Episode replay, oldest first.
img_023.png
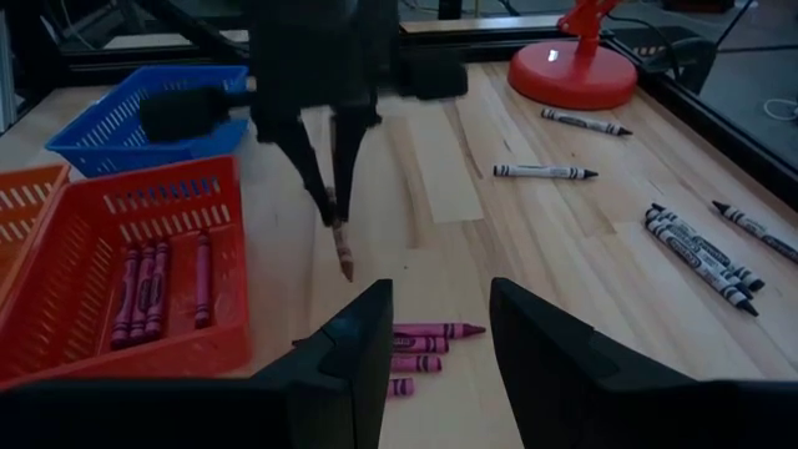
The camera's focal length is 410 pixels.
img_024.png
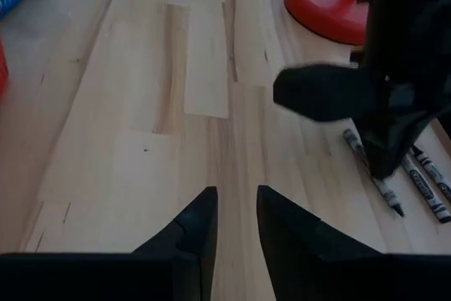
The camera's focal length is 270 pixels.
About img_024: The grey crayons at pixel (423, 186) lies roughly 0.226 metres from the fingertips.
